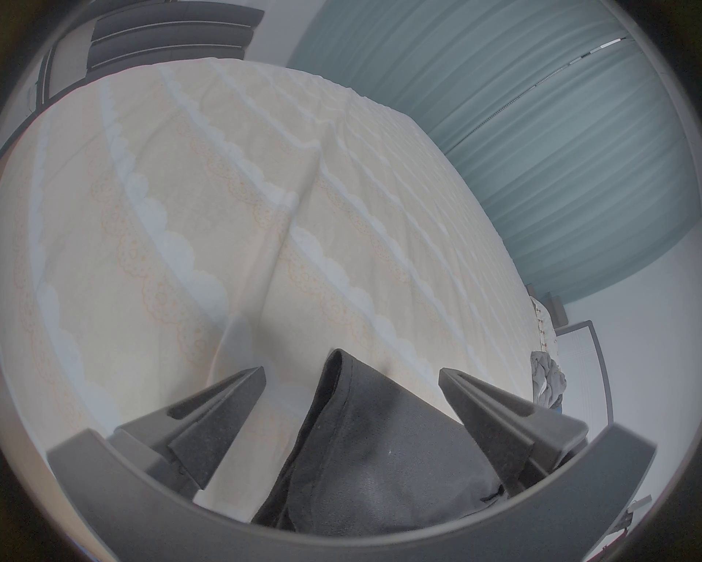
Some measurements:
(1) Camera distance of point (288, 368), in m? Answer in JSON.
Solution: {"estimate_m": 0.092}
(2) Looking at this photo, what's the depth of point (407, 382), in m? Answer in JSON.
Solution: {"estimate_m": 0.136}
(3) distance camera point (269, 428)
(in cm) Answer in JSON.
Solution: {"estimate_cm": 7.4}
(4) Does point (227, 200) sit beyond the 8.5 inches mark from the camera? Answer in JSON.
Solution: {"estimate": false}
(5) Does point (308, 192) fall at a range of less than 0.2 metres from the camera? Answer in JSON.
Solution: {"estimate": true}
